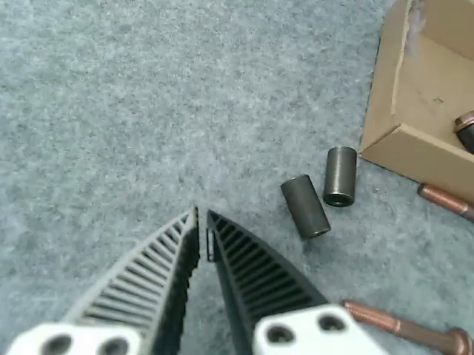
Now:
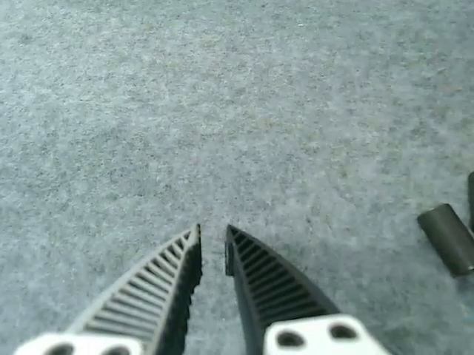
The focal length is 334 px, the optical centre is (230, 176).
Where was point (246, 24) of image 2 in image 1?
out of view
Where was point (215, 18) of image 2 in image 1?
out of view
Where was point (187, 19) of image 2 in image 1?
out of view
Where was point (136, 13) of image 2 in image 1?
out of view
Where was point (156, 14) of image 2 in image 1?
out of view
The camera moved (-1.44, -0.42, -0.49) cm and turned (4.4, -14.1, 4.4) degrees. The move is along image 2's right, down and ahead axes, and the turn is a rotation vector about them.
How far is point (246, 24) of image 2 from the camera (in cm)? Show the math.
Same point in image 1: out of view, so can't triangulate
Depth by eye ≈ 23.1 cm
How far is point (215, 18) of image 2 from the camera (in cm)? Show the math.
Same point in image 1: out of view, so can't triangulate
Depth by eye ≈ 23.4 cm
